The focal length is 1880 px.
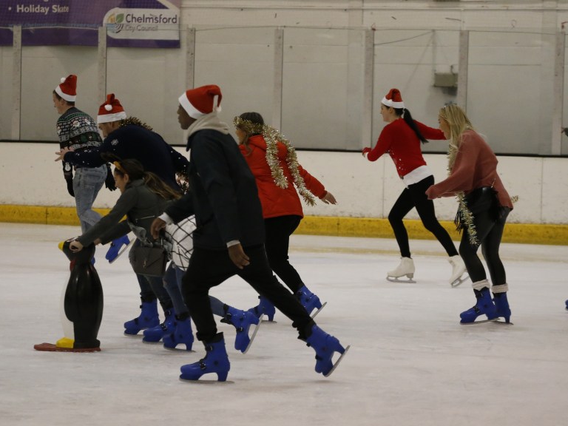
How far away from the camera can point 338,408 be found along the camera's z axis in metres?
7.68

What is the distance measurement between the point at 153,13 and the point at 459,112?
18.6 meters

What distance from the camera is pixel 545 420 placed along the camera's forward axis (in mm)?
7419

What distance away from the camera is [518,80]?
2793cm

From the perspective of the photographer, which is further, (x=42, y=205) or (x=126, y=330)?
(x=42, y=205)

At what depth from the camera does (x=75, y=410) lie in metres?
7.35

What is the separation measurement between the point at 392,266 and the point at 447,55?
9.83 metres

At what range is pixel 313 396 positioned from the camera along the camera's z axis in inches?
319

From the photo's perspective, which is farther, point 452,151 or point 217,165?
point 452,151

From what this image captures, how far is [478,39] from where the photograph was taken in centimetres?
2539

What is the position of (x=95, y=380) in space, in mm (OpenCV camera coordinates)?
(-850, 753, 8456)

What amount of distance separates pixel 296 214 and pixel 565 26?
17805 mm

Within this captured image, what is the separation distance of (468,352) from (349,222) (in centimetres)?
1431

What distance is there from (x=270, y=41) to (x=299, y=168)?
49.0 ft

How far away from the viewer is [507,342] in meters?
11.0

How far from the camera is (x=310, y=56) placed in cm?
2675

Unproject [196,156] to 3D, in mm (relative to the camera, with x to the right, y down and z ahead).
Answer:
(-378, -244, 8099)

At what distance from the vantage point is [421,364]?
9549 mm

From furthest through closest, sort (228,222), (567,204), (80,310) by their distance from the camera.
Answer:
(567,204) > (80,310) > (228,222)

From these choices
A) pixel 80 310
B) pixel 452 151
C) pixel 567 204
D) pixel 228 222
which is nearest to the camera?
pixel 228 222

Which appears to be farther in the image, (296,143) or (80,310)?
(296,143)

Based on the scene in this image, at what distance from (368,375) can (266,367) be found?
576mm

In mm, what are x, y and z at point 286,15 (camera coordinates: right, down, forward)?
(43, -3247, 30941)
